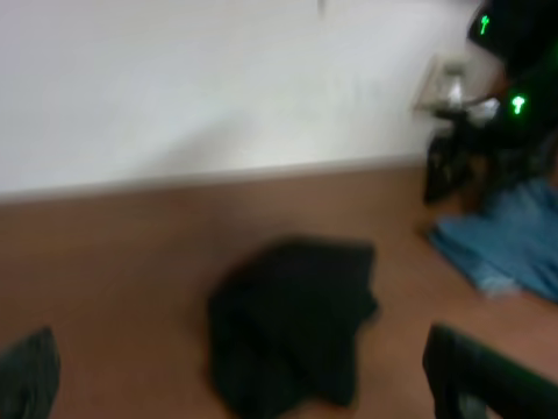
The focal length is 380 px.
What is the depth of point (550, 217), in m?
0.779
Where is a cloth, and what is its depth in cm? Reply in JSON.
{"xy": [528, 246], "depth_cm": 70.0}
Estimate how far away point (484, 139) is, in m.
0.390
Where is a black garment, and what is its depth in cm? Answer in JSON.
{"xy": [293, 302], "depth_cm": 43.6}
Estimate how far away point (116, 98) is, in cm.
59.2
